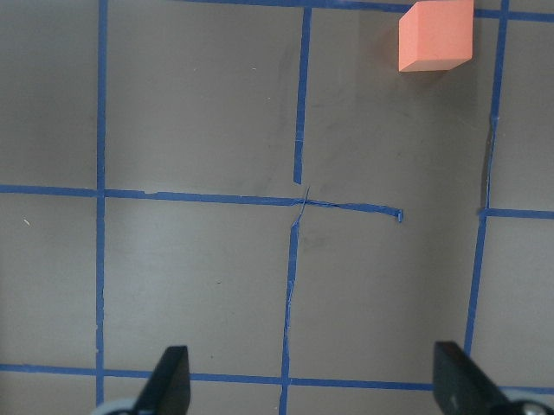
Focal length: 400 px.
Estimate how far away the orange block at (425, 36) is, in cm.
43.7
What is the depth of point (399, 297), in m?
0.518
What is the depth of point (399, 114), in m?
0.492
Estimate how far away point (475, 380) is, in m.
0.117
